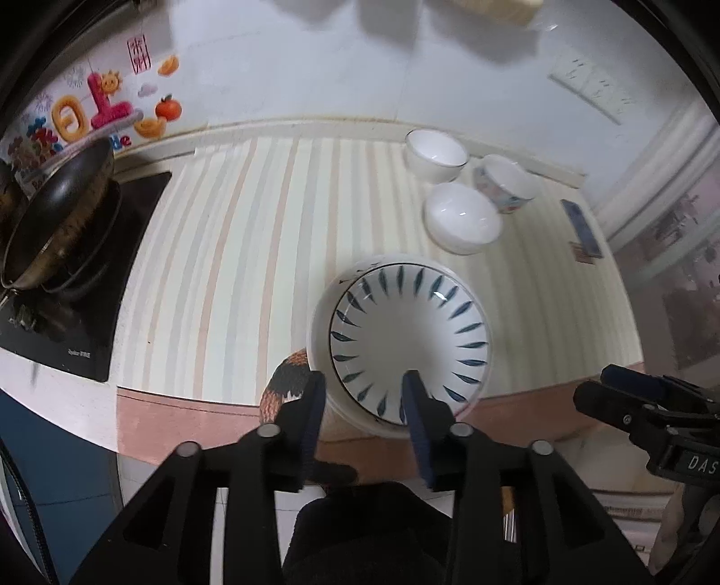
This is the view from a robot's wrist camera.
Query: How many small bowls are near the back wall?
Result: Three
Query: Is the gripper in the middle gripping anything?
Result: No, its jaws are open
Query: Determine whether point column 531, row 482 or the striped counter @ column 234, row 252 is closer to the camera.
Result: point column 531, row 482
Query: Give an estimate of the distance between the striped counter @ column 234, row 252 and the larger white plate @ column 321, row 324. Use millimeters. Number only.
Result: 179
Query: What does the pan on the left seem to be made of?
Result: Dark metal
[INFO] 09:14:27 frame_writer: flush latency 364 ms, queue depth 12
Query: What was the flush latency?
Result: The flush latency was 364 ms.
